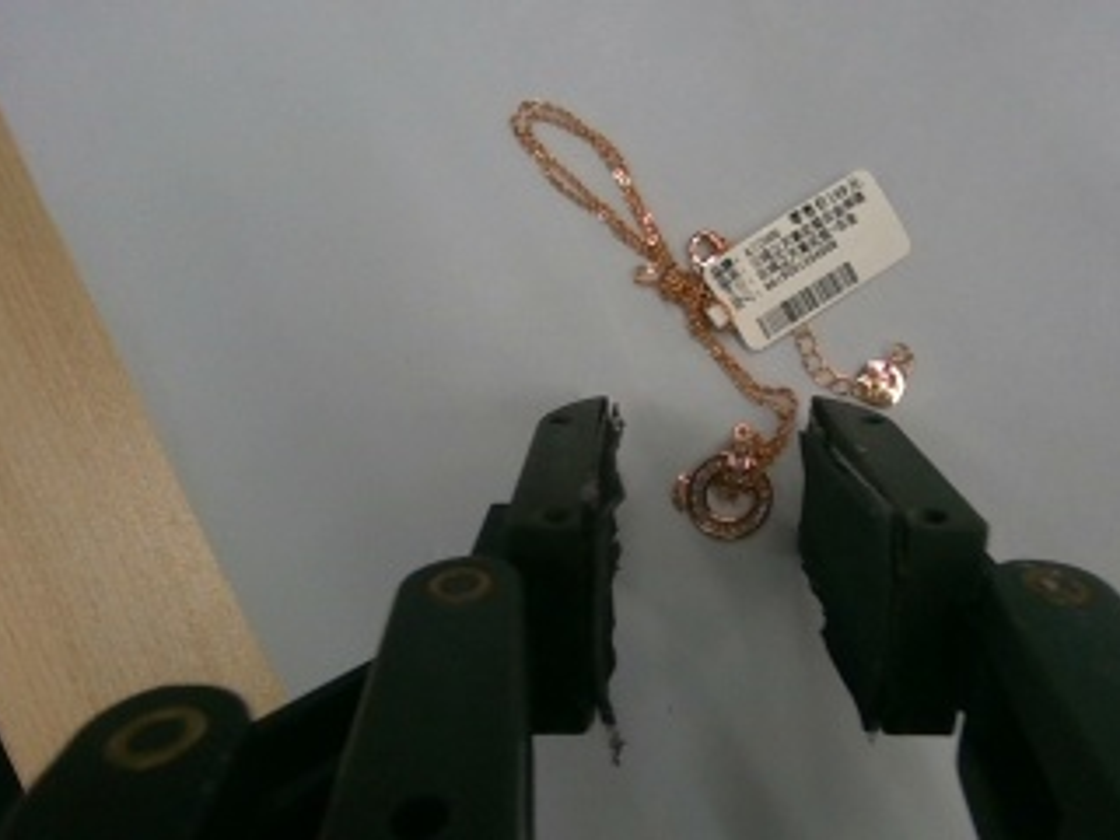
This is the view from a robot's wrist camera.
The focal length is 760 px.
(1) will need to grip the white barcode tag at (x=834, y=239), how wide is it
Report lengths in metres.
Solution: I'd say 0.014 metres.
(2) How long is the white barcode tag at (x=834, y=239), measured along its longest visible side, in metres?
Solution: 0.030 metres or so.
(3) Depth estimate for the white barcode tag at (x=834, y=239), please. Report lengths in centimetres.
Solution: Its depth is about 11.6 centimetres.
